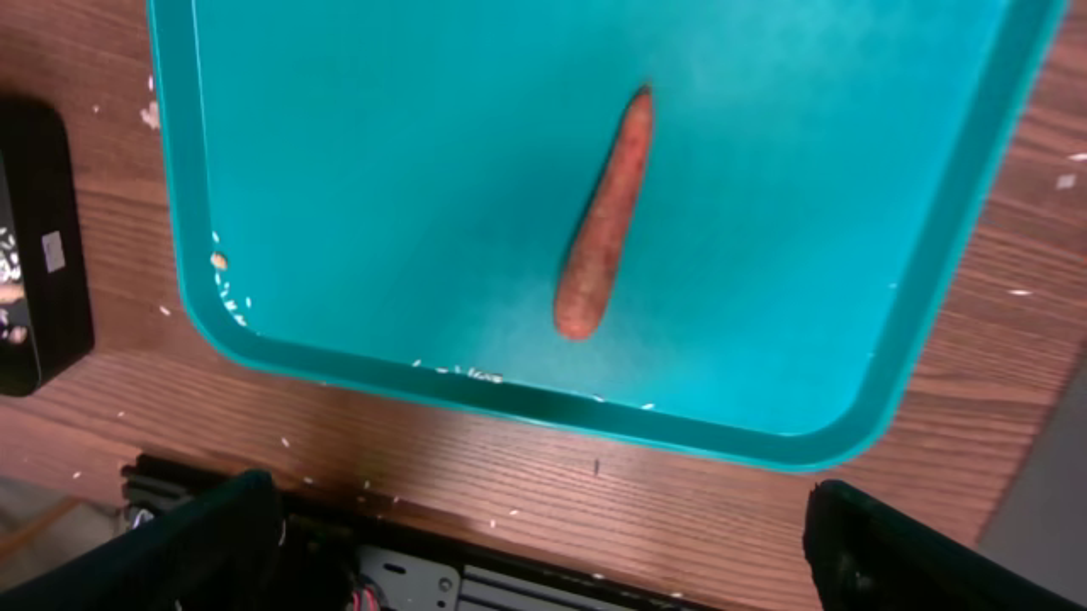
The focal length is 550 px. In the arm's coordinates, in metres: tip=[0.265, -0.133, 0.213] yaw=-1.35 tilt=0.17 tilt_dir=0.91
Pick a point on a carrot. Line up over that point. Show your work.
Carrot: pixel (586, 282)
Spot straight below the gripper: (587, 255)
Gap right in the image ≈ 0.000 m
Gap up in the image ≈ -0.013 m
Image right, in the arm's axes = (cos(yaw), sin(yaw)) = (cos(-1.35), sin(-1.35)) = (0.219, -0.976)
Image up, in the arm's axes = (-sin(yaw), cos(yaw)) = (0.976, 0.219)
Move = gap right × image right + gap up × image up = 0.000 × (0.219, -0.976) + (-0.013) × (0.976, 0.219) = (-0.013, -0.003) m
New position = tip + move = (0.265, -0.133) + (-0.013, -0.003) = (0.252, -0.136) m
Distance to move = √((-0.013)² + (-0.003)²) = 0.013 m
Lined up before moving (within 0.02 m)? 0.013 < 0.02, so yes
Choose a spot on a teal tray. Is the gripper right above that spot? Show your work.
Teal tray: pixel (391, 128)
Spot straight below the gripper: (587, 255)
Gap right in the image ≈ -0.105 m
Gap up in the image ≈ 0.059 m
Image right, in the arm's axes = (cos(yaw), sin(yaw)) = (cos(-1.35), sin(-1.35)) = (0.219, -0.976)
Image up, in the arm's axes = (-sin(yaw), cos(yaw)) = (0.976, 0.219)
Move = gap right × image right + gap up × image up = -0.105 × (0.219, -0.976) + 0.059 × (0.976, 0.219) = (0.035, 0.115) m
New position = tip + move = (0.265, -0.133) + (0.035, 0.115) = (0.300, -0.018) m
Distance to move = √(0.035² + 0.115²) = 0.120 m
Lined up (within 0.02 m)? 0.120 ≥ 0.02, so no
